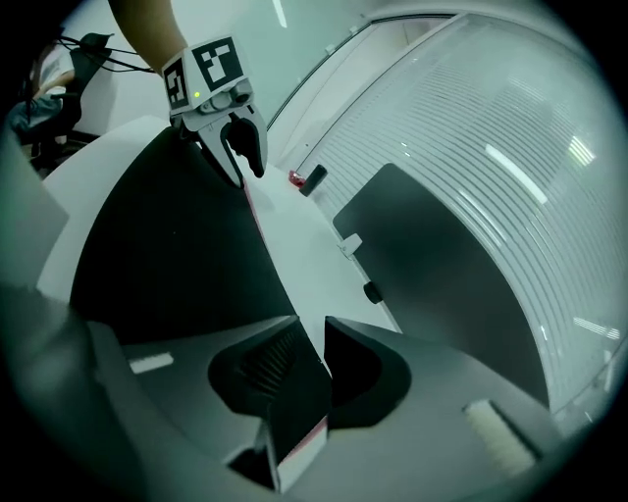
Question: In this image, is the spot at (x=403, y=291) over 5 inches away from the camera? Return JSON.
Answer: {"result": true}

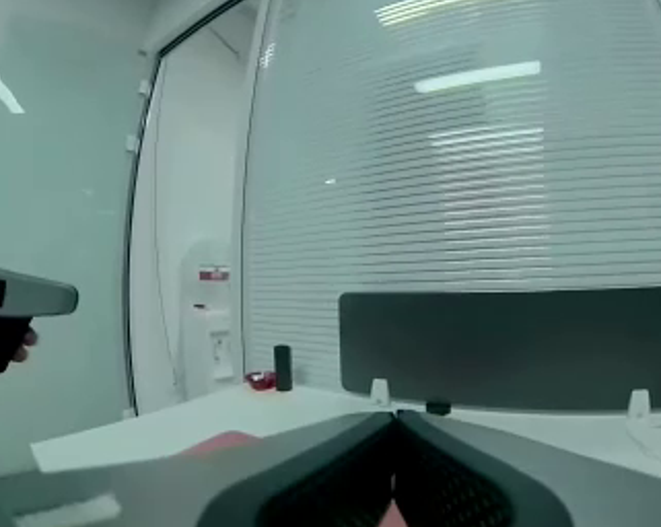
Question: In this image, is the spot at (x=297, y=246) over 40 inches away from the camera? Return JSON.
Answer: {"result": false}

